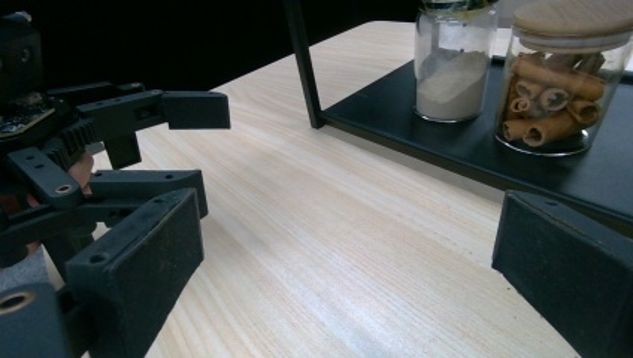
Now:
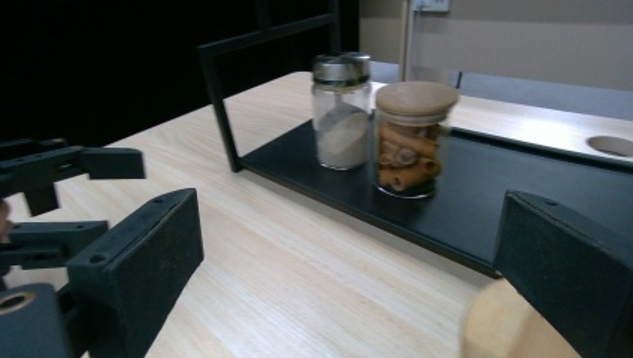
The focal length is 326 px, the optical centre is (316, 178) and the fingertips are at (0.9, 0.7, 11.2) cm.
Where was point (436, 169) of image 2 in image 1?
[596, 117]
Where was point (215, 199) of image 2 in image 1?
[297, 157]
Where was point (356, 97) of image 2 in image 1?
[475, 28]
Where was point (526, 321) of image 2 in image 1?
out of view
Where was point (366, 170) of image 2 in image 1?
[480, 123]
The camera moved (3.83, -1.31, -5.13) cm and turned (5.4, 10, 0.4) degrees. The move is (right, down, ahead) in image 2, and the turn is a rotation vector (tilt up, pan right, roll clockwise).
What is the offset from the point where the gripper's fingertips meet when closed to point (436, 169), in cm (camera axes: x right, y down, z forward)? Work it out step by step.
Match in image 1: (596, 117)
Lens distortion: small
With the camera's turn undone = (596, 117) rotated by (-5.4, -10, -0.4) degrees = (506, 152)
Parallax in x = 506 - 436 = 70 px
Pixels from centre = 506 - 316 = 190 px
Depth = (focal length * move right - pixels from centre * move ahead) / parallax = (326 * 3.83 - 190 * (-5.13)) / 70 = (1248.58 - (-974.7)) / 70 = 2223.28 / 70 = 31.8 cm
Right of the camera = (x - centre x) * depth / focal length = (436 - 316) * 31.8 / 326 = 11.7 cm
Down from the camera = (y - centre y) * depth / focal length = (169 - 178) * 31.8 / 326 = -0.9 cm
From the fingertips = (right, down, depth) - fingertips = (11.7, -0.9, 31.8) - (0.9, 0.7, 11.2) = (10.8, -1.6, 20.6) cm
If I closed now, would that point be between the fingertips? no
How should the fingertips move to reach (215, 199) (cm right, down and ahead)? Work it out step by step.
Match in image 1: (297, 157)
Lens distortion: small
With the camera's turn undone = (297, 157) rotated by (-5.4, -10, -0.4) degrees = (239, 188)
Parallax in x = 239 - 215 = 24 px
Pixels from centre = 239 - 316 = -77 px
Depth = (focal length * move right - pixels from centre * move ahead) / parallax = (326 * 3.83 - (-77) * (-5.13)) / 24 = (1248.58 - 395.01) / 24 = 853.57 / 24 = 35.6 cm
Right of the camera = (x - centre x) * depth / focal length = (215 - 316) * 35.6 / 326 = -11.0 cm
Down from the camera = (y - centre y) * depth / focal length = (199 - 178) * 35.6 / 326 = 2.3 cm
From the fingertips = (right, down, depth) - fingertips = (-11.0, 2.3, 35.6) - (0.9, 0.7, 11.2) = (-11.9, 1.6, 24.4) cm
If I closed now, would that point be between the fingertips? no
